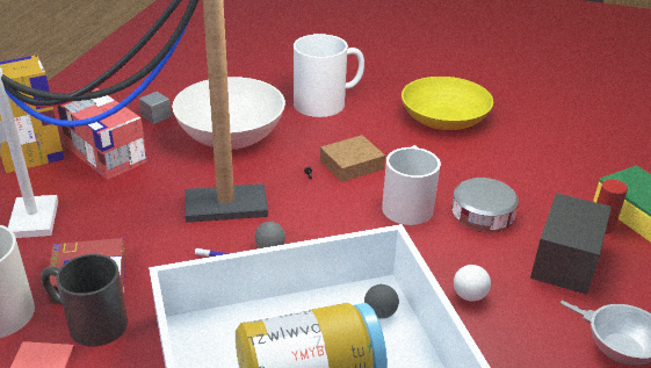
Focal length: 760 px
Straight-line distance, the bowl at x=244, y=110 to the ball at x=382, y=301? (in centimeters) 49.9
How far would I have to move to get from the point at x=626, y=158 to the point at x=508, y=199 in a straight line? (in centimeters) 26.6
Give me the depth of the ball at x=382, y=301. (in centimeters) 85.5
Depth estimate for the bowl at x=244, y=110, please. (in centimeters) 123.8
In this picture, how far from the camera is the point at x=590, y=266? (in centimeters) 90.5
